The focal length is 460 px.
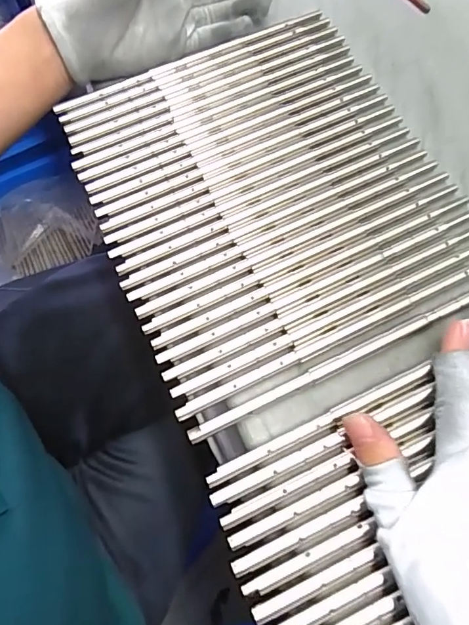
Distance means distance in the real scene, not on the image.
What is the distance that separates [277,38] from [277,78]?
39 mm

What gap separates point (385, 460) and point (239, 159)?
7.52 inches

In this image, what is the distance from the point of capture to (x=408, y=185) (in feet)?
0.971

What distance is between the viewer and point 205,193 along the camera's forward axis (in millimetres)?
285

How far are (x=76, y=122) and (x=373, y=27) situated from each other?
0.234 metres

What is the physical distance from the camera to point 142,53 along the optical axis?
29.9cm

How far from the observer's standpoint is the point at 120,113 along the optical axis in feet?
0.975

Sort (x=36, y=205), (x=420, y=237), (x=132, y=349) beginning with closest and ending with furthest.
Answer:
(x=420, y=237) → (x=132, y=349) → (x=36, y=205)

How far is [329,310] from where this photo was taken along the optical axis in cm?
27.1

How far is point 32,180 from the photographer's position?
0.980 m

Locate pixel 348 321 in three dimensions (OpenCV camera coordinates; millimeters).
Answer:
(63, 3, 271)

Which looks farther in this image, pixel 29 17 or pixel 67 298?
pixel 67 298

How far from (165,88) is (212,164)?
7.2cm

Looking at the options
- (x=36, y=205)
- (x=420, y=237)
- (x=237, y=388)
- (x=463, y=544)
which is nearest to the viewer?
(x=463, y=544)

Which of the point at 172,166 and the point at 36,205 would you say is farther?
the point at 36,205

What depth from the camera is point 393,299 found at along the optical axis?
0.905ft

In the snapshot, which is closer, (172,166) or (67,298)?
(172,166)

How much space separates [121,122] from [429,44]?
23.8 centimetres

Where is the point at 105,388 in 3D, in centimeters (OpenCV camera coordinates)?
(-9.6, 5.4, 34.3)

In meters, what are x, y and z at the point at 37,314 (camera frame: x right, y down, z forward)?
(-0.156, 0.000, 0.353)

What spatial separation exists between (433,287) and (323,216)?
75 millimetres

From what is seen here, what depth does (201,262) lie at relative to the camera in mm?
274

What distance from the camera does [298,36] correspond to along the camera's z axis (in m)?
0.322
